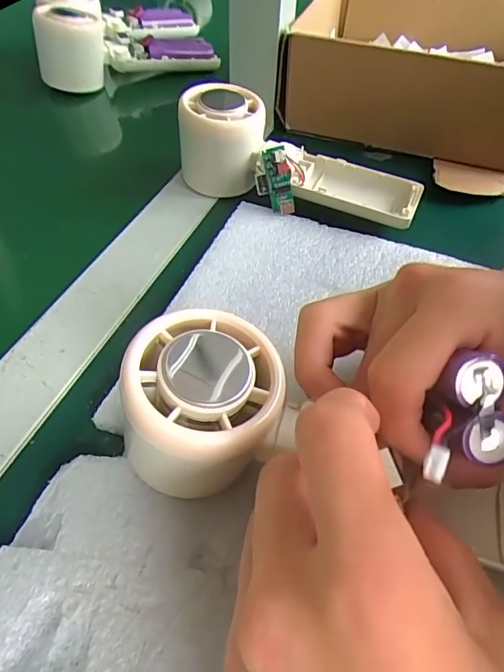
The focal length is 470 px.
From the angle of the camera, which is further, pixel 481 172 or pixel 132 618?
pixel 481 172

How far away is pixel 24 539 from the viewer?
0.178m

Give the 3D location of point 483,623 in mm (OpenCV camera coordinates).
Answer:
(55, 69, 111)

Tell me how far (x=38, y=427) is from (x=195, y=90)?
0.760 ft

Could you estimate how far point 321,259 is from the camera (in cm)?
28.2

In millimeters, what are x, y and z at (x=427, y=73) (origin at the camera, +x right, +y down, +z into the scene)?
(123, -184, 333)

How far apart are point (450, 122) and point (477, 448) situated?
294 millimetres

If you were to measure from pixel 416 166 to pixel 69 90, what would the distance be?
0.315 meters

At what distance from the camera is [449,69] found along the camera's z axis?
1.070ft

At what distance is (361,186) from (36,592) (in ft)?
0.950

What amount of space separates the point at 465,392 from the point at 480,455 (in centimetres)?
2.0

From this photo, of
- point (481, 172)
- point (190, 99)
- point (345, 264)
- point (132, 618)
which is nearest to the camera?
point (132, 618)

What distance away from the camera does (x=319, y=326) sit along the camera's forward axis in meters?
0.181

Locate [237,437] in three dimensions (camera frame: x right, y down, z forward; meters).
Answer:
(-0.005, 0.032, 0.150)

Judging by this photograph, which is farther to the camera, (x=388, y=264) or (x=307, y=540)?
(x=388, y=264)

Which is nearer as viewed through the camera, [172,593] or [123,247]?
[172,593]

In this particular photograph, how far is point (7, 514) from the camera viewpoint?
19.0 centimetres

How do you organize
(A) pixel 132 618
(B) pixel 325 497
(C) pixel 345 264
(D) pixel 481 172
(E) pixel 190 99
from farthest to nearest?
(D) pixel 481 172
(E) pixel 190 99
(C) pixel 345 264
(A) pixel 132 618
(B) pixel 325 497

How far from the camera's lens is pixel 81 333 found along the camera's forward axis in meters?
0.252

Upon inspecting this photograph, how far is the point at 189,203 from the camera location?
33.2cm

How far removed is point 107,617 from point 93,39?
0.454m

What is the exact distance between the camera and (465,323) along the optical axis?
6.02 inches

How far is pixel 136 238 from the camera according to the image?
298 millimetres
